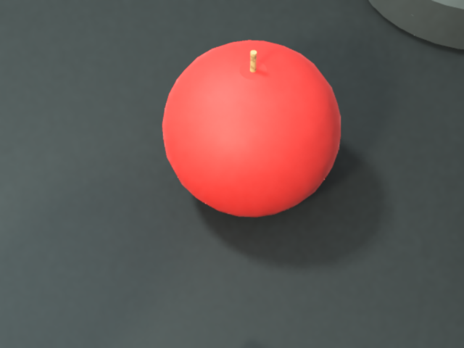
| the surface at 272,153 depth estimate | 0.375 m |
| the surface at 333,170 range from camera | 0.444 m |
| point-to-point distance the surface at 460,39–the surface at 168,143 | 0.182 m |
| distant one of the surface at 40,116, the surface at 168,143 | the surface at 40,116 |
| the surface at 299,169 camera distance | 0.383 m |
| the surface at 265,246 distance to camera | 0.416 m |
